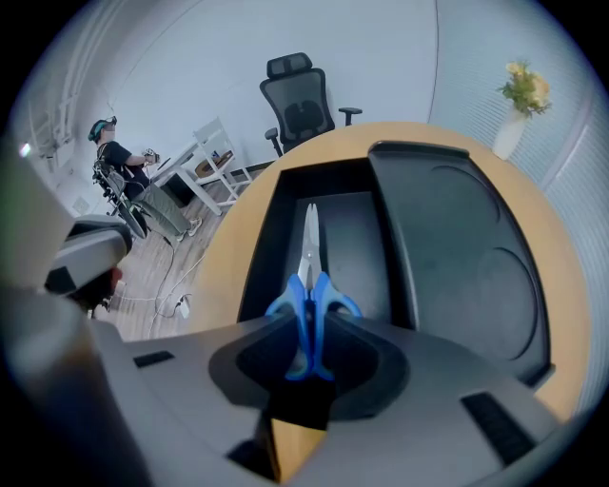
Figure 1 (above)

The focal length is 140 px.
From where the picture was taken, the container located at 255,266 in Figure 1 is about 121mm away.
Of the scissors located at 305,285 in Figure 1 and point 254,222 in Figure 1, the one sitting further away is point 254,222 in Figure 1.
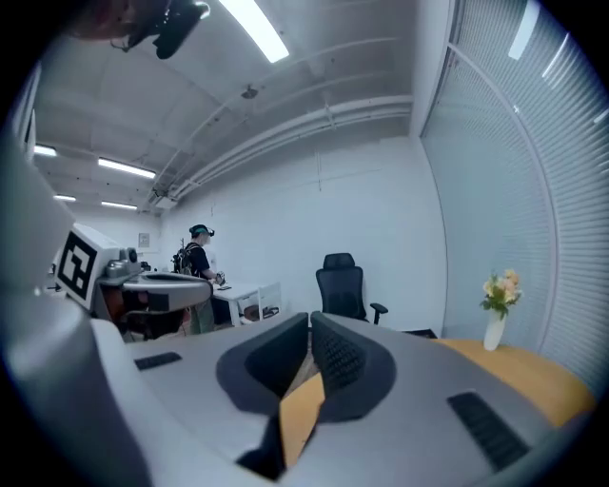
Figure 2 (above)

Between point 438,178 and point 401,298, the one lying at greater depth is point 401,298.
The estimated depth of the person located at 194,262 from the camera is 1329mm.
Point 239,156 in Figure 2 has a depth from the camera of 1925mm.
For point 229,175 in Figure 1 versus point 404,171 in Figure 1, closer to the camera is point 404,171 in Figure 1.
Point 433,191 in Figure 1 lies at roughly 102mm from the camera.
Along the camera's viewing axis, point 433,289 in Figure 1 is 68mm out.
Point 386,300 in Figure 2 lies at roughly 1571mm from the camera.
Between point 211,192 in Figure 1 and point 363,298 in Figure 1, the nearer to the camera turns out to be point 363,298 in Figure 1.
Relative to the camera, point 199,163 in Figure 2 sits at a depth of 2626mm.
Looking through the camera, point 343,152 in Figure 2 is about 1840mm away.
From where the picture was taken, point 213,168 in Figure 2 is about 2155mm away.
